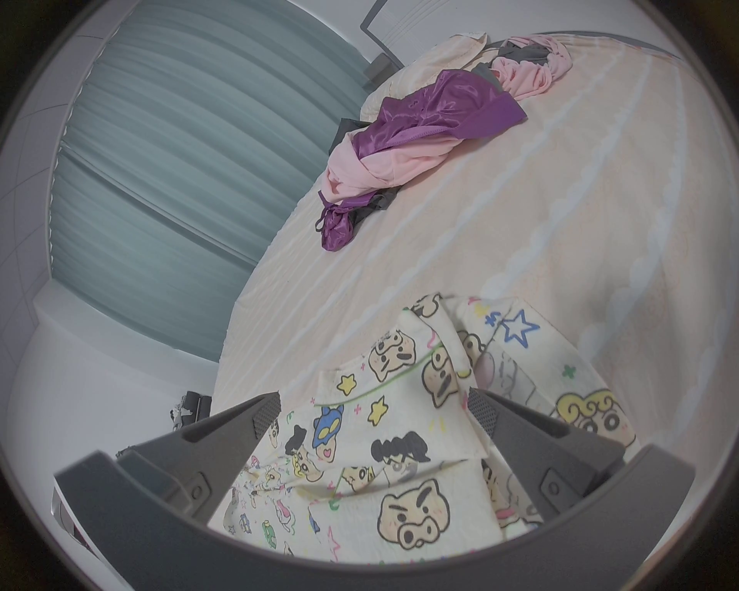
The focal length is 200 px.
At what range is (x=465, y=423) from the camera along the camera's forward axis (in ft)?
0.325

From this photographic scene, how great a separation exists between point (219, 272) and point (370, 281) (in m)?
1.763

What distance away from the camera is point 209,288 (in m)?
1.497

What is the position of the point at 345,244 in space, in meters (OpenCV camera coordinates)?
(-0.042, -0.093, 0.349)

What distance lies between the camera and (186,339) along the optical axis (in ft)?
5.585

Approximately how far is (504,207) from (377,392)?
0.203m

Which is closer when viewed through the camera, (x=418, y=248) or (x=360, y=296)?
(x=418, y=248)

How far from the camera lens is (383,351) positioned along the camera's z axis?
0.181m

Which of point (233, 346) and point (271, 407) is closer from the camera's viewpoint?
point (271, 407)

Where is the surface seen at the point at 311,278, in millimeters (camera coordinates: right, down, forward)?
(-115, -37, 393)

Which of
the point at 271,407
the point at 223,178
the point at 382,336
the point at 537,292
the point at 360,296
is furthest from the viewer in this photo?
the point at 223,178

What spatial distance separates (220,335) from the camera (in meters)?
1.822

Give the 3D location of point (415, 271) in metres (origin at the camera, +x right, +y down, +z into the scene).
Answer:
(0.049, -0.026, 0.202)

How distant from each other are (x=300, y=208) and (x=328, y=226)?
2.376ft

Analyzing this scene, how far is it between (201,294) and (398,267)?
2.023 m

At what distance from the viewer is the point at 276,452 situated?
0.231 metres

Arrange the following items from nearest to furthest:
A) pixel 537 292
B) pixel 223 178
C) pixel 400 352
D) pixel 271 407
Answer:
1. pixel 271 407
2. pixel 537 292
3. pixel 400 352
4. pixel 223 178

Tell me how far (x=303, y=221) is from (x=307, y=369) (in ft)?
1.989

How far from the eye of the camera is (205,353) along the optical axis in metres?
1.891

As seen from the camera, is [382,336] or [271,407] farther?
[382,336]

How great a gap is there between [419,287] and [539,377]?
0.412 ft

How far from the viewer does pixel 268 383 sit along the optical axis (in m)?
0.348

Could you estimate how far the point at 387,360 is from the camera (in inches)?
6.75
